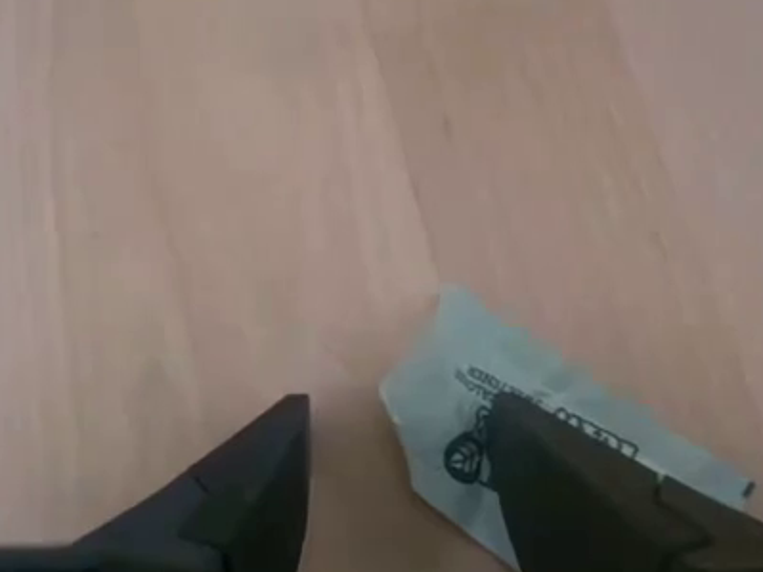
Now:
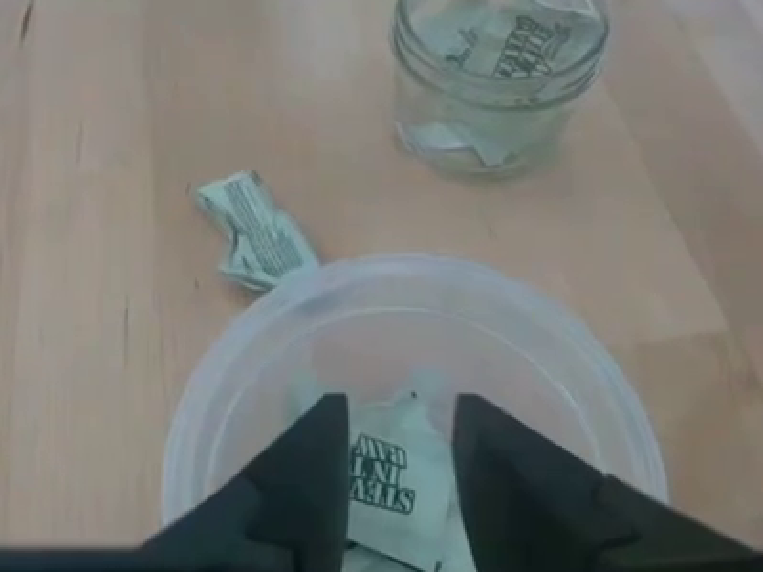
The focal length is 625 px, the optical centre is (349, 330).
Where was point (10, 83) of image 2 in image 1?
out of view
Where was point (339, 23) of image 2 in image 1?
out of view
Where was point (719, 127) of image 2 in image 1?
out of view
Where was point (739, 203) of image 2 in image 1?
out of view
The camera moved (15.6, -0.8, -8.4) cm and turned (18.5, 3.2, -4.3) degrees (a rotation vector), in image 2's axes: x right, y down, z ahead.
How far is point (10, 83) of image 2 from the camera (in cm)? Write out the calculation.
In image 1: out of view, so can't triangulate
Depth by eye ~ 25.7 cm
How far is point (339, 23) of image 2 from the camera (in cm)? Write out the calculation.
In image 1: out of view, so can't triangulate
Depth by eye ~ 27.6 cm
